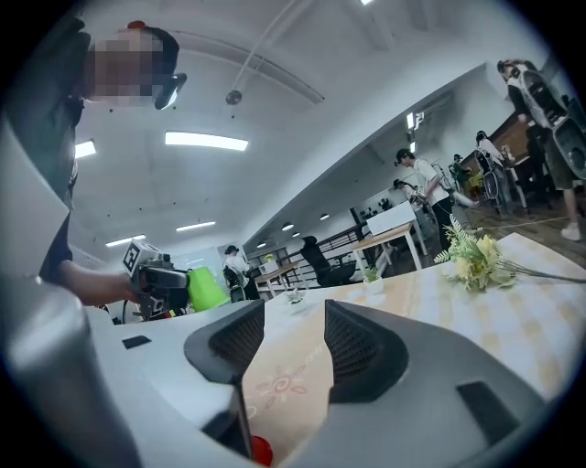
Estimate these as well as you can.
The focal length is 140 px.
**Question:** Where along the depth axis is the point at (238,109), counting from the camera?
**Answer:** Roughly 189.5 cm from the viewpoint.

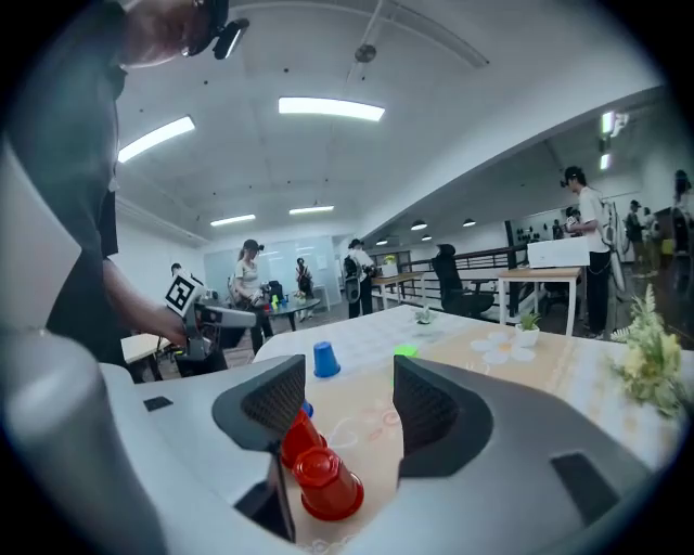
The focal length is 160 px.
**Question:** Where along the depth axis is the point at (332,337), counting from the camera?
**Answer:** Roughly 65.2 cm from the viewpoint.

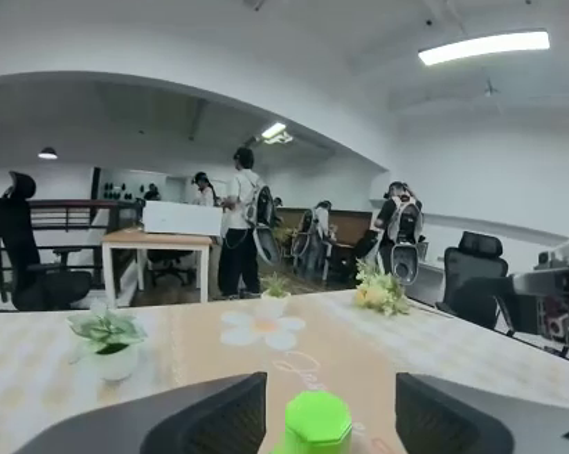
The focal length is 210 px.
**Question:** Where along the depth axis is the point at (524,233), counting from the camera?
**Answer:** Roughly 159.6 cm from the viewpoint.

